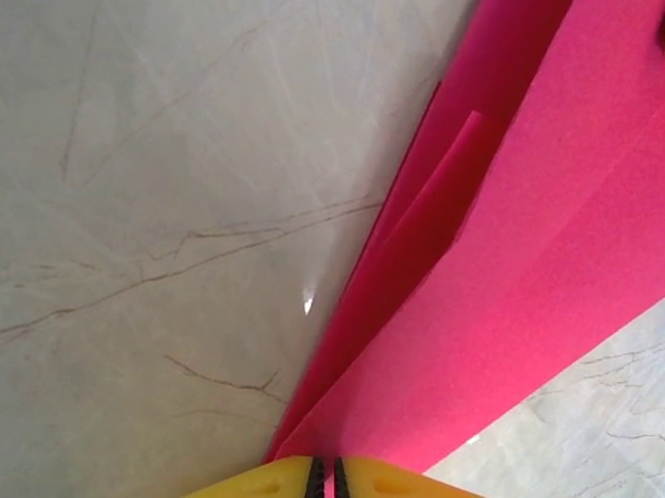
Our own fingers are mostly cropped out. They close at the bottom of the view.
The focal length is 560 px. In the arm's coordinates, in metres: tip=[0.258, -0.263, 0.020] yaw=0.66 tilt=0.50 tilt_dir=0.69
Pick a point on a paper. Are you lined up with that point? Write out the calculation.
Paper: at (621, 183)
Spot straight below the gripper: (314, 467)
Offset right in the picture ≈ 0.061 m
Offset up in the picture ≈ 0.043 m
Picture right, in the arm's axes = (cos(yaw), sin(yaw)) = (cos(0.66), sin(0.66)) = (0.790, 0.613)
Picture up, in the arm's axes = (-sin(yaw), cos(yaw)) = (-0.613, 0.790)
Move = offset right × picture right + offset up × picture up = 0.061 × (0.790, 0.613) + 0.043 × (-0.613, 0.790) = (0.022, 0.071) m
Goal = tip + move = (0.258, -0.263) + (0.022, 0.071) = (0.280, -0.192) m
Length of the move = √(0.022² + 0.071²) = 0.074 m
Lined up (within 0.02 m)? 0.074 ≥ 0.02, so no
